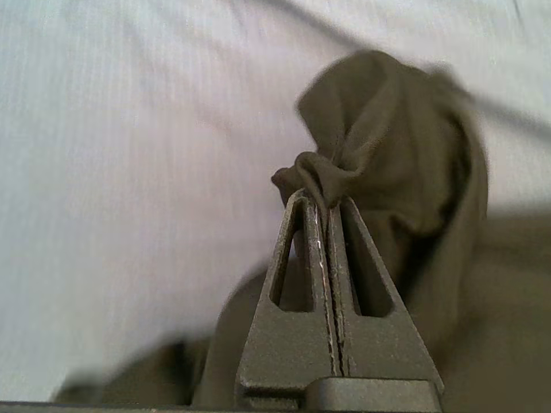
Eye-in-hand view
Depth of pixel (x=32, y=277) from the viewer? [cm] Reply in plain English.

Pixel (x=32, y=277) lies at roughly 22.0 cm from the camera.

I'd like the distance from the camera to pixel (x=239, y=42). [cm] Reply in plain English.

Relative to the camera, pixel (x=239, y=42) sits at a depth of 28.2 cm.

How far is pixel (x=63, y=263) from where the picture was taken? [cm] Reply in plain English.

From the viewpoint of this photo, pixel (x=63, y=263) is 22.2 cm away.

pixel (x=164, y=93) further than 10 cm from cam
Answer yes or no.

yes

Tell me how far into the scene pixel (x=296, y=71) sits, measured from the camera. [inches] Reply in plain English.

From the lens, pixel (x=296, y=71) is about 10.4 in away.

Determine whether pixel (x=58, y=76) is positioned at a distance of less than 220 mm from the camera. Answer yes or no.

no

